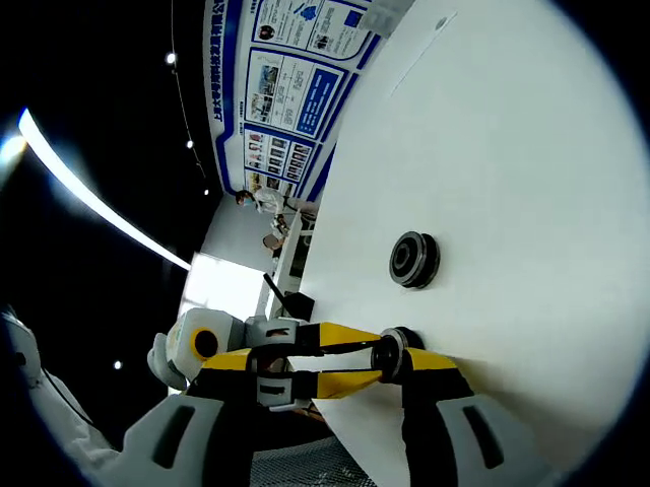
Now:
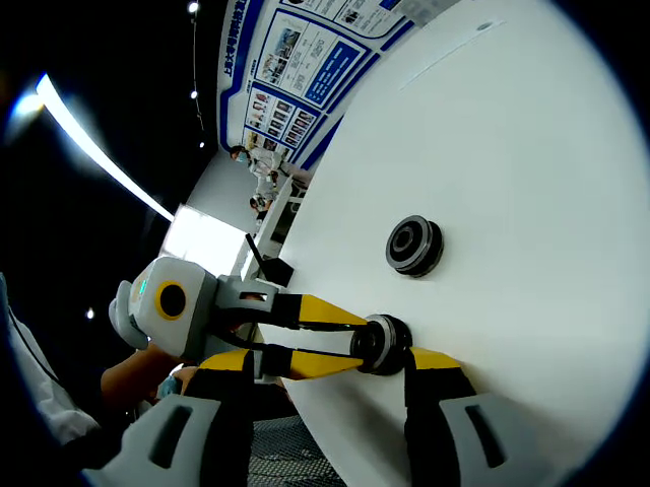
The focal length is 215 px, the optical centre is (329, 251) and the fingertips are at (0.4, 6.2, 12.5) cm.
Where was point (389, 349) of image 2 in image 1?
[402, 357]
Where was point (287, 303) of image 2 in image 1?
[308, 333]
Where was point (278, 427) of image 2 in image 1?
[316, 449]
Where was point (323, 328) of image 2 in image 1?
[344, 350]
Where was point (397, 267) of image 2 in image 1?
[401, 282]
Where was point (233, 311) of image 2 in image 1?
[262, 349]
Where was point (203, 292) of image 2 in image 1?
[233, 335]
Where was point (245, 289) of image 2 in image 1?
[270, 328]
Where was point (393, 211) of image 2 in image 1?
[390, 229]
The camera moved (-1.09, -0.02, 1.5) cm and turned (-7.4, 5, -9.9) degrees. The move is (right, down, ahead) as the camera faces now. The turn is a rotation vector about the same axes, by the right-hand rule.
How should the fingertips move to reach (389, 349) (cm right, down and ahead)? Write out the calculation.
In image 1: (402, 357)
Lens distortion: noticeable, but triangulation still works here
With the camera's turn undone = (402, 357) rotated by (7.4, -5, 9.9) degrees = (363, 331)
Disparity in x = 363 - 389 = -26 px
Pixels from centre = 363 - 329 = 34 px
Depth = (focal length * move right - pixels from centre * move ahead) / disparity = (215 * (-1.09) - 34 * 1.5) / (-26) = (-234.35 - 51) / (-26) = -285.35 / (-26) = 11.0 cm
Right of the camera: about 3.4 cm
Down from the camera: about 5.6 cm
From the fingertips = (right, down, depth) - fingertips = (3.4, 5.6, 11.0) - (0.4, 6.2, 12.5) = (3.0, -0.6, -1.5) cm
Is that point where the fingertips would close? maybe
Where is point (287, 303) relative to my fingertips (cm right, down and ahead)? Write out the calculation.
In image 1: (308, 333)
Lens distortion: small
With the camera's turn undone = (308, 333) rotated by (7.4, -5, 9.9) degrees = (279, 297)
Disparity in x = 279 - 287 = -8 px, too small to triangulate
Depth: about 15.0 cm
Right of the camera: about -3.0 cm
Down from the camera: about 3.8 cm
From the fingertips = (right, down, depth) - fingertips = (-3.0, 3.8, 15.0) - (0.4, 6.2, 12.5) = (-3.4, -2.4, 2.5) cm
Is that point where the fingertips would close? no
